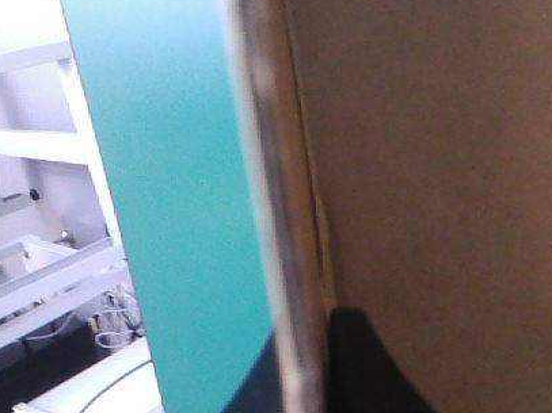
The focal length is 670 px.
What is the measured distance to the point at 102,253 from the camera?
6.035 ft

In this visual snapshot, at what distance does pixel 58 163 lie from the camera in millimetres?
2527

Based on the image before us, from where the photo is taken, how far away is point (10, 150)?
241.8 cm

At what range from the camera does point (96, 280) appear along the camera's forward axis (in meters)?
2.013

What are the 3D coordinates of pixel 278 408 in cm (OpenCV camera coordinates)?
(0.0, 2.5, 8.5)

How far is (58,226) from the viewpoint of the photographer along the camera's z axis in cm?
271.3

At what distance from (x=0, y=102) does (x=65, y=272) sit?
46.33 inches

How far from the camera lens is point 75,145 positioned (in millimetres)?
2052

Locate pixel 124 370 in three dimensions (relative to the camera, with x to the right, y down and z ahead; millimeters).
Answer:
(-371, 402, 1694)

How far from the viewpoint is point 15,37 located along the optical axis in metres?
2.294

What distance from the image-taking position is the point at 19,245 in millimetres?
2686

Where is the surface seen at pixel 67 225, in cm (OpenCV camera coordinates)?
(-80.3, 7.2, 265.8)

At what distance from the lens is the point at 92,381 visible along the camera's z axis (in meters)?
1.678
